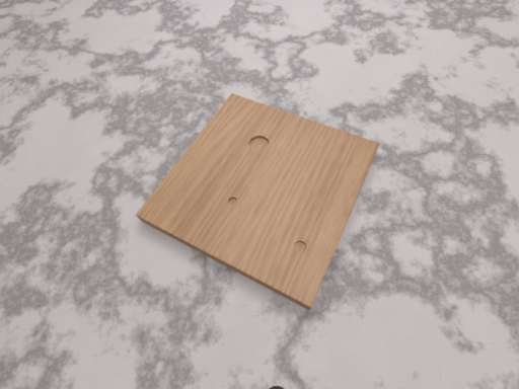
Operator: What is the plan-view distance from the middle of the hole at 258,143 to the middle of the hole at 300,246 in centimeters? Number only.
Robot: 12
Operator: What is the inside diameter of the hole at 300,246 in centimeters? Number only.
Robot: 1
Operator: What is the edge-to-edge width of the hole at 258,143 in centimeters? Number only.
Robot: 2
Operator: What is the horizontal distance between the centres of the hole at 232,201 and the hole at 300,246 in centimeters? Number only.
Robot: 8
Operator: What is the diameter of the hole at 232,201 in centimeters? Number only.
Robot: 1
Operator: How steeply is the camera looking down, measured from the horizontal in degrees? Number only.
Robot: 61
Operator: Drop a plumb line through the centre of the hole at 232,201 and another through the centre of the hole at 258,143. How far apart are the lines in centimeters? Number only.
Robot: 7
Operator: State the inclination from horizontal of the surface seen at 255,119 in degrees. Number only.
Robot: 0
